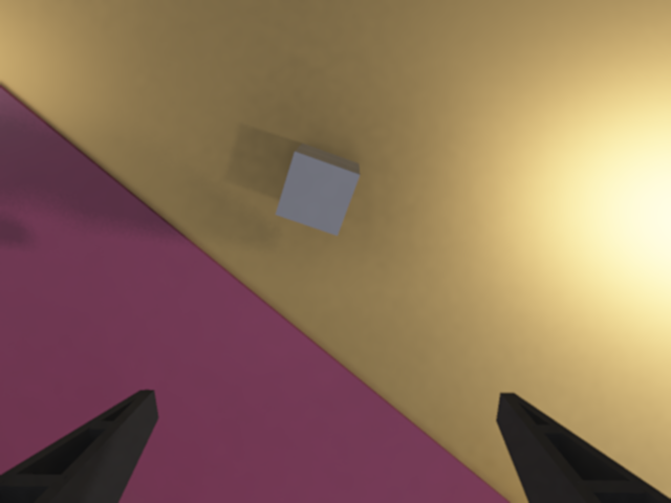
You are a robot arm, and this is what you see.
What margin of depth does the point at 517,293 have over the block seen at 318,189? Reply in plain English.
Roughly 1.5 inches.
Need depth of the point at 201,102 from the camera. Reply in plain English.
It's roughly 6.2 inches from the lens.
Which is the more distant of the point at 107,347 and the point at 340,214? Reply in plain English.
The more distant is the point at 107,347.
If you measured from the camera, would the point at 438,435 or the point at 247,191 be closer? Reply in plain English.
The point at 247,191 is the nearer one.
